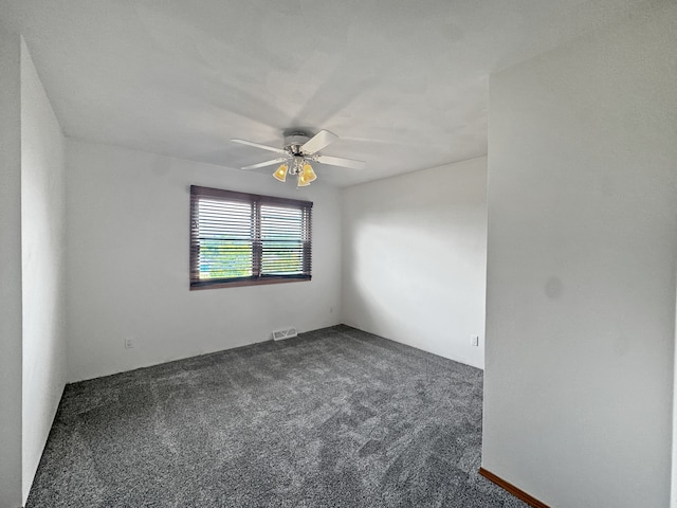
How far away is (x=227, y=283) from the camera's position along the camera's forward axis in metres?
3.99

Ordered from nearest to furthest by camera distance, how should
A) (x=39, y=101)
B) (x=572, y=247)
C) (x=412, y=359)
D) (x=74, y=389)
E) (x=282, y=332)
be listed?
(x=572, y=247), (x=39, y=101), (x=74, y=389), (x=412, y=359), (x=282, y=332)

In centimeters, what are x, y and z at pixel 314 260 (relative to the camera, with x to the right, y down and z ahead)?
(-40, 12, 494)

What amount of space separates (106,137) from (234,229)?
165 centimetres

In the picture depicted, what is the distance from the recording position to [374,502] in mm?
1631

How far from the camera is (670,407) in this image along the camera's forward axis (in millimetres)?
1236

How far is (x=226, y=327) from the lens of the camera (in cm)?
399

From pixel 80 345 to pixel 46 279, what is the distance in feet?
4.35

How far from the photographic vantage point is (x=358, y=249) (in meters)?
5.04

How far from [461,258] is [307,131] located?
94.2 inches

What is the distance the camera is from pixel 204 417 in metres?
2.42

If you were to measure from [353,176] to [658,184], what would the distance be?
3.41 m

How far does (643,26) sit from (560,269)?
112 cm

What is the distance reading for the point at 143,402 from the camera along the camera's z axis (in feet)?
8.61

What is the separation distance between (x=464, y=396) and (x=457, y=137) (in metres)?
2.50

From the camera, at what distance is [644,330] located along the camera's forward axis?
1297 millimetres

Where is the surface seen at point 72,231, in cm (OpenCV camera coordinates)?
(-269, -23, 296)

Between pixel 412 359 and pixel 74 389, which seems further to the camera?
pixel 412 359

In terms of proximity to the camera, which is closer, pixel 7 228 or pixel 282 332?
pixel 7 228

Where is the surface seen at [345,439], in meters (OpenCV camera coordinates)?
(0.05, 1.37, 2.16)

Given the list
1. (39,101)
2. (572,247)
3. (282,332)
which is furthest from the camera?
(282,332)

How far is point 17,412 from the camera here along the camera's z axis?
1546 millimetres

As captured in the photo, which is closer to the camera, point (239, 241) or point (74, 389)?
point (74, 389)
